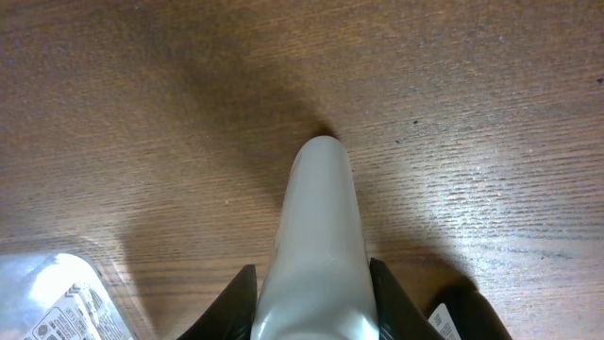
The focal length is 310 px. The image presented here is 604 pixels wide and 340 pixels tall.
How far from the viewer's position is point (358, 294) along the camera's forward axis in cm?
7.4

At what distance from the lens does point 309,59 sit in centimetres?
13.6

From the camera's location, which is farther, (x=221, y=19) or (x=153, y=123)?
(x=153, y=123)

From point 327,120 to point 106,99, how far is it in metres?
0.109

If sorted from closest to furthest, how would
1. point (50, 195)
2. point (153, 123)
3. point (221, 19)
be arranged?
point (221, 19), point (153, 123), point (50, 195)

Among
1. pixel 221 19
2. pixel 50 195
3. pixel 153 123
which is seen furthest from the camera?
pixel 50 195

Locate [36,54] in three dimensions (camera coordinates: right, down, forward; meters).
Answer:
(-0.124, -0.054, 0.143)

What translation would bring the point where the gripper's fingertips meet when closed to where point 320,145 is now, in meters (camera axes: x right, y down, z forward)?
(0.010, -0.045, 0.045)

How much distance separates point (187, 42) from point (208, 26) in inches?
0.48

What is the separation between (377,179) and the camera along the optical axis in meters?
0.159

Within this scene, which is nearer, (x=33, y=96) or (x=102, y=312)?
(x=33, y=96)

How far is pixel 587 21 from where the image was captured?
4.88 inches

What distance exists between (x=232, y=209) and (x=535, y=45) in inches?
6.38

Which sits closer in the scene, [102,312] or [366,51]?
[366,51]

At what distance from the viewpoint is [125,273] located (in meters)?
0.197

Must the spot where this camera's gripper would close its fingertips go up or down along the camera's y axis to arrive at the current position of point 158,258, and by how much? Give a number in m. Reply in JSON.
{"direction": "down", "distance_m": 0.021}

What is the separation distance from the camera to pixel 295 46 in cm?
13.5

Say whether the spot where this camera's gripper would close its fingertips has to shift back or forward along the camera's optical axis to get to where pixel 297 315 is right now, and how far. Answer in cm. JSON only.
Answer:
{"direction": "back", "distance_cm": 2.6}

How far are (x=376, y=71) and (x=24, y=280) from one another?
25.8cm

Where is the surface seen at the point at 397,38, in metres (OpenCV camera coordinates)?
(0.042, -0.056, 0.131)

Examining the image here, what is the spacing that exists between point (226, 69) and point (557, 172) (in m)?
0.170

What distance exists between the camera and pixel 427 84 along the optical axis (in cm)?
13.8

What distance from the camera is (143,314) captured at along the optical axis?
212 mm

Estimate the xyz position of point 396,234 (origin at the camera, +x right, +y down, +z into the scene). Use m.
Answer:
(0.055, 0.037, 0.172)

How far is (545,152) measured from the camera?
5.80 inches

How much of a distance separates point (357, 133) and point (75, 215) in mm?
170

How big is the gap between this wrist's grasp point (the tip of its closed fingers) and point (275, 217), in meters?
0.078
